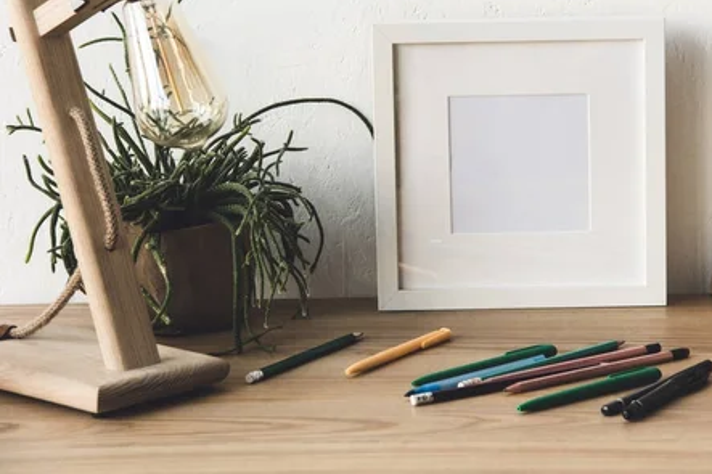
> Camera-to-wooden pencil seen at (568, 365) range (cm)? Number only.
125
